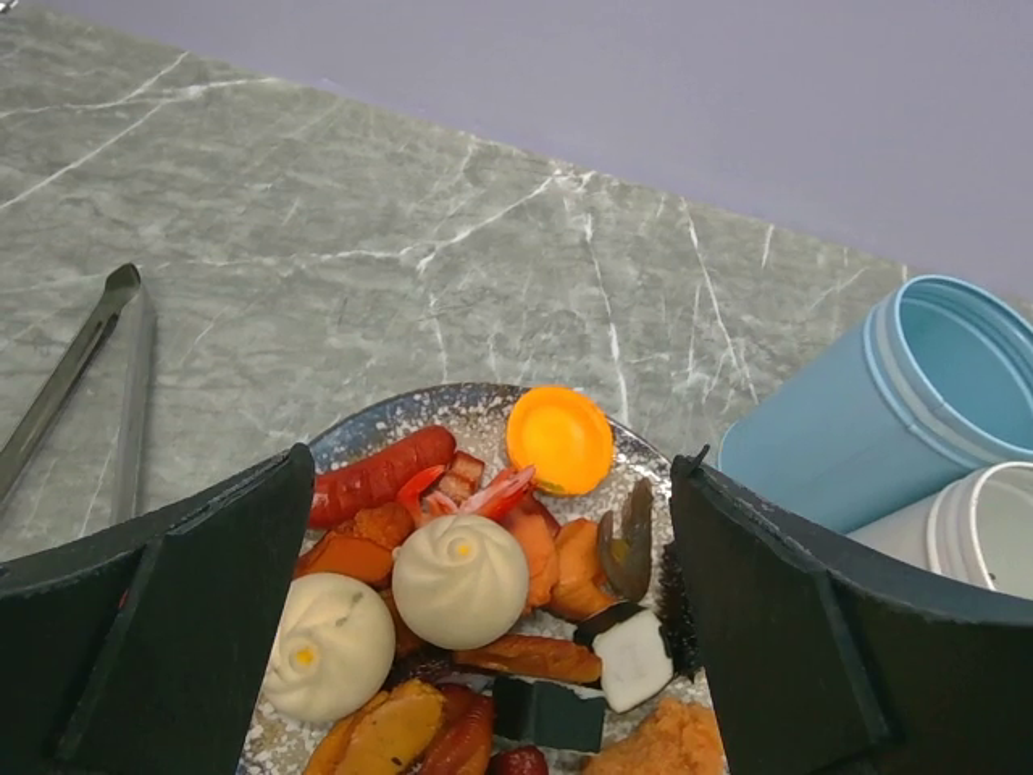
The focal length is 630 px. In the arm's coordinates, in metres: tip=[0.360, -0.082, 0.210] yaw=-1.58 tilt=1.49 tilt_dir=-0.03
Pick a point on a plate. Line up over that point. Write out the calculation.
Plate: at (472, 410)
Going straight down, the gripper lands at: (397, 619)
Offset right in the picture ≈ 0.033 m
Offset up in the picture ≈ 0.130 m
Picture right, in the arm's axes = (cos(yaw), sin(yaw)) = (cos(-1.58), sin(-1.58)) = (-0.009, -1.000)
Picture up, in the arm's axes = (-sin(yaw), cos(yaw)) = (1.000, -0.009)
Move = offset right × picture right + offset up × picture up = 0.033 × (-0.009, -1.000) + 0.130 × (1.000, -0.009) = (0.130, -0.034) m
Goal = tip + move = (0.360, -0.082) + (0.130, -0.034) = (0.490, -0.116) m
Length of the move = √(0.130² + (-0.034)²) = 0.134 m
Lined up to begin with (within 0.02 m)? 0.134 ≥ 0.02, so no
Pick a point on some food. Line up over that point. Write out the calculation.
Food: at (331, 654)
Going straight down, the gripper lands at: (397, 619)
Offset right in the picture ≈ -0.024 m
Offset up in the picture ≈ -0.015 m
Picture right, in the arm's axes = (cos(yaw), sin(yaw)) = (cos(-1.58), sin(-1.58)) = (-0.009, -1.000)
Picture up, in the arm's axes = (-sin(yaw), cos(yaw)) = (1.000, -0.009)
Move = offset right × picture right + offset up × picture up = -0.024 × (-0.009, -1.000) + (-0.015) × (1.000, -0.009) = (-0.015, 0.024) m
Goal = tip + move = (0.360, -0.082) + (-0.015, 0.024) = (0.345, -0.058) m
Length of the move = √((-0.015)² + 0.024²) = 0.028 m
Lined up to begin with (within 0.02 m)? 0.028 ≥ 0.02, so no
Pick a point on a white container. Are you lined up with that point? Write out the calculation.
White container: at (970, 532)
Going straight down, the gripper lands at: (397, 619)
Offset right in the picture ≈ 0.204 m
Offset up in the picture ≈ 0.027 m
Picture right, in the arm's axes = (cos(yaw), sin(yaw)) = (cos(-1.58), sin(-1.58)) = (-0.009, -1.000)
Picture up, in the arm's axes = (-sin(yaw), cos(yaw)) = (1.000, -0.009)
Move = offset right × picture right + offset up × picture up = 0.204 × (-0.009, -1.000) + 0.027 × (1.000, -0.009) = (0.025, -0.204) m
Goal = tip + move = (0.360, -0.082) + (0.025, -0.204) = (0.385, -0.286) m
Length of the move = √(0.025² + (-0.204)²) = 0.206 m
Lined up (within 0.02 m)? 0.206 ≥ 0.02, so no
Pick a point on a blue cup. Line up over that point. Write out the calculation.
Blue cup: at (915, 402)
Going straight down, the gripper lands at: (397, 619)
Offset right in the picture ≈ 0.210 m
Offset up in the picture ≈ 0.092 m
Picture right, in the arm's axes = (cos(yaw), sin(yaw)) = (cos(-1.58), sin(-1.58)) = (-0.009, -1.000)
Picture up, in the arm's axes = (-sin(yaw), cos(yaw)) = (1.000, -0.009)
Move = offset right × picture right + offset up × picture up = 0.210 × (-0.009, -1.000) + 0.092 × (1.000, -0.009) = (0.090, -0.211) m
Goal = tip + move = (0.360, -0.082) + (0.090, -0.211) = (0.450, -0.293) m
Length of the move = √(0.090² + (-0.211)²) = 0.229 m
Lined up to begin with (within 0.02 m)? 0.229 ≥ 0.02, so no
